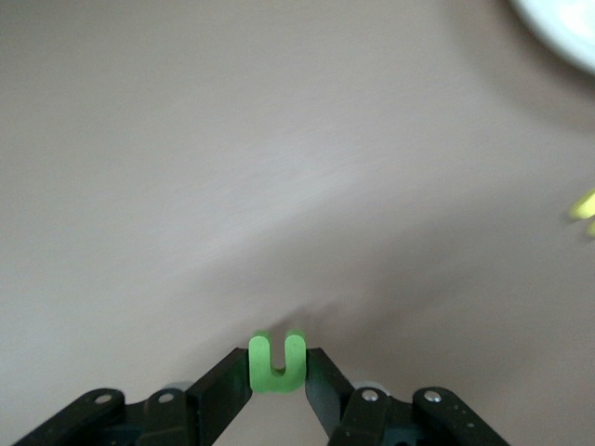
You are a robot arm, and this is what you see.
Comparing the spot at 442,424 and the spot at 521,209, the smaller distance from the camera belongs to the spot at 442,424.
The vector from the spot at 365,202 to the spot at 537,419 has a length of 0.158 m.
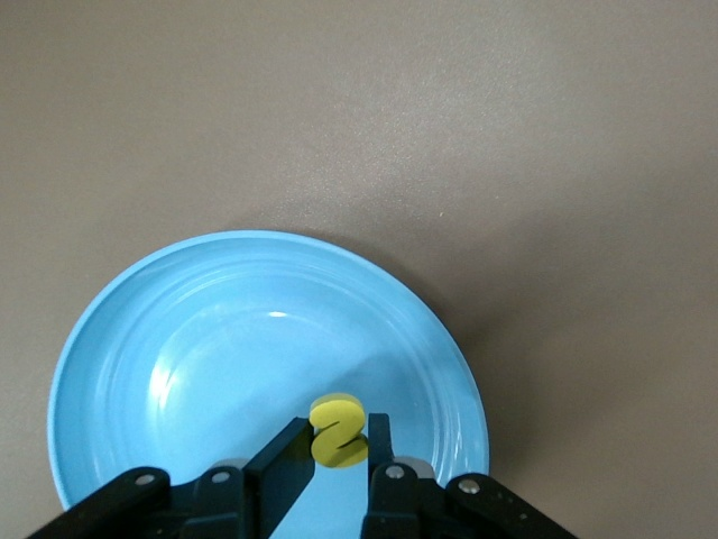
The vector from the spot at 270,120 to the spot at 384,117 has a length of 0.051 m.
